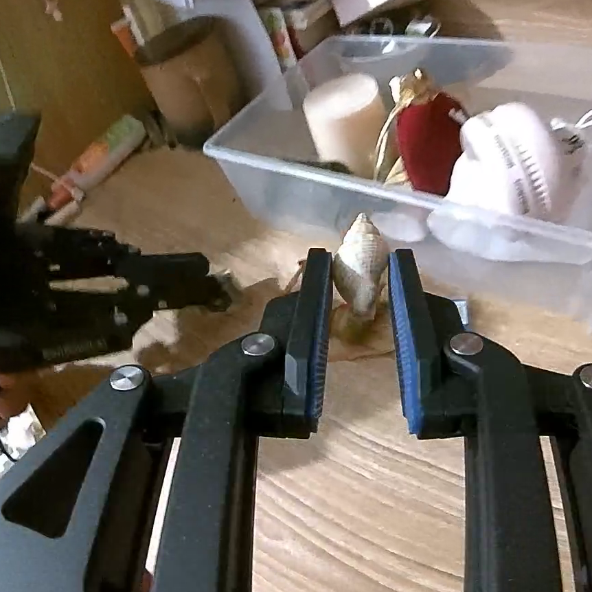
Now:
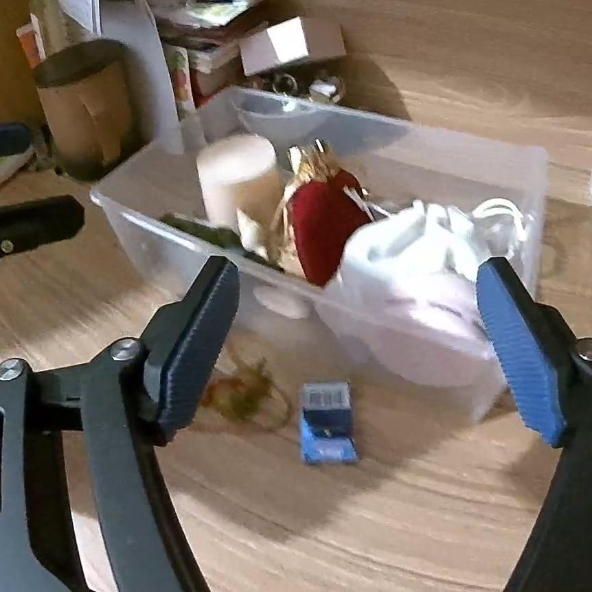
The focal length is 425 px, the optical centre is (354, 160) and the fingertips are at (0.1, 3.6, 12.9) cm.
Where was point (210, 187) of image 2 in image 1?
[318, 125]
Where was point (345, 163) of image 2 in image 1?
[447, 89]
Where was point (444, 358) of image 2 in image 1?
[553, 260]
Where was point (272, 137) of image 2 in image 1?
[374, 74]
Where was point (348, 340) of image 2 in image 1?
[462, 256]
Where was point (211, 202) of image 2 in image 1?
[321, 140]
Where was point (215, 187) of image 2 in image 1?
[323, 125]
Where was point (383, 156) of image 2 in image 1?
[487, 87]
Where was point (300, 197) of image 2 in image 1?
[403, 119]
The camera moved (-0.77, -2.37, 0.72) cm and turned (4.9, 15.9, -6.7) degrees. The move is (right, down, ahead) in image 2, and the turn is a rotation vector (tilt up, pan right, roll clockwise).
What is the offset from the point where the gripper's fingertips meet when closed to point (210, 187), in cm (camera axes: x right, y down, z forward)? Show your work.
Same point in image 1: (318, 125)
Lens distortion: small
With the camera's turn undone = (318, 125) rotated by (-4.9, -15.9, 6.7) degrees = (196, 149)
Shift in y = 149 - 187 = -38 px
Pixels from centre = 149 - 160 = -11 px
Depth = (focal length * move down - pixels from centre * move ahead) / shift = (425 * (-2.37) - (-11) * 0.72) / (-38) = (-1007.25 - (-7.92)) / (-38) = -999.33 / (-38) = 26.3 cm
Right of the camera: about -9.3 cm
Down from the camera: about 1.7 cm
Offset = (right, down, depth) - fingertips = (-9.3, 1.7, 26.3) - (0.1, 3.6, 12.9) = (-9.4, -1.9, 13.4) cm
Between the fingers? no
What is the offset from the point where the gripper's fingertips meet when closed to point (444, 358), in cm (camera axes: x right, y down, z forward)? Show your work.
Same point in image 1: (553, 260)
Lens distortion: too large to triangulate
Depth: about 16.9 cm
Right of the camera: about 3.9 cm
Down from the camera: about 8.7 cm
Offset = (right, down, depth) - fingertips = (3.9, 8.7, 16.9) - (0.1, 3.6, 12.9) = (3.8, 5.1, 4.0) cm
Between the fingers? no
